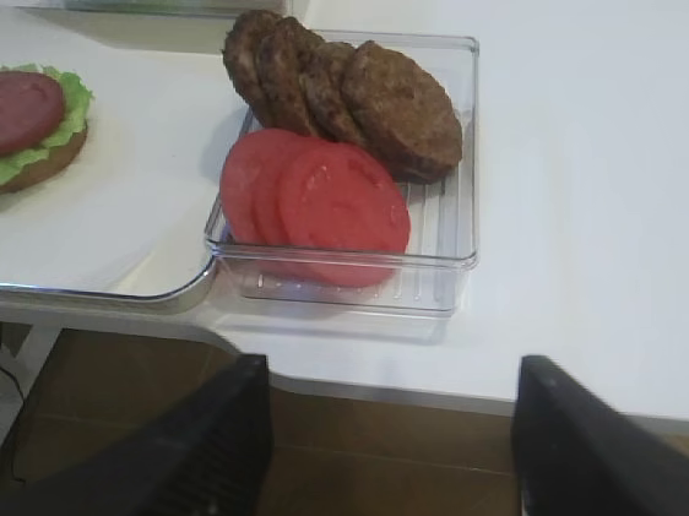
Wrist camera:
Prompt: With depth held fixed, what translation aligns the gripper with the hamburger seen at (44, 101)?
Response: 0.217 m to the left and 0.031 m up

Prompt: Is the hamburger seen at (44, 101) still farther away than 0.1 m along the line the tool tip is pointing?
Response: yes

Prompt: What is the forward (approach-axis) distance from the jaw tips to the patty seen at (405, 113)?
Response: 0.271 m

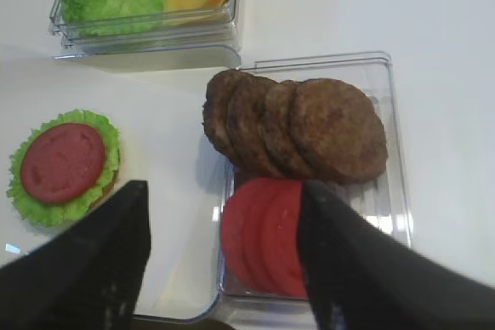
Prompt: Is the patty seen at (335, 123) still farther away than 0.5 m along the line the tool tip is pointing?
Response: no

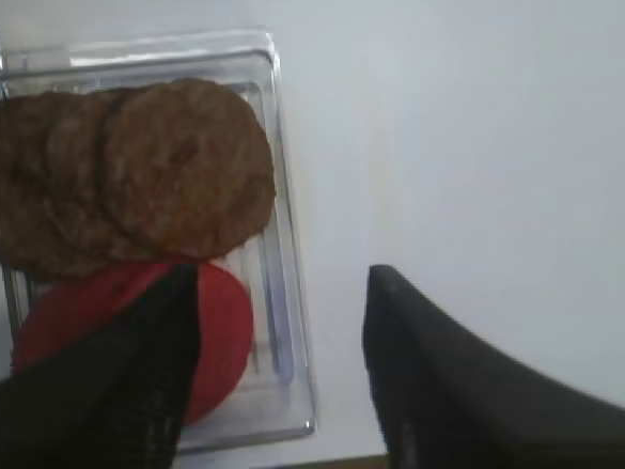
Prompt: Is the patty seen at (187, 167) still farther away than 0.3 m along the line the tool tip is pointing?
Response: no

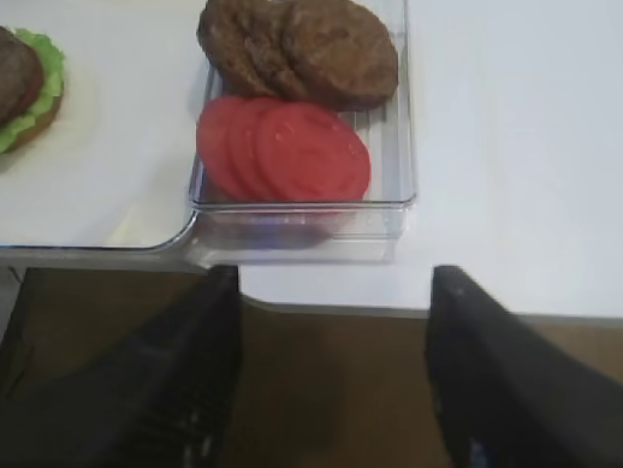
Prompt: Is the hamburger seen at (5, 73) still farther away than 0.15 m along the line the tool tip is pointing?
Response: yes

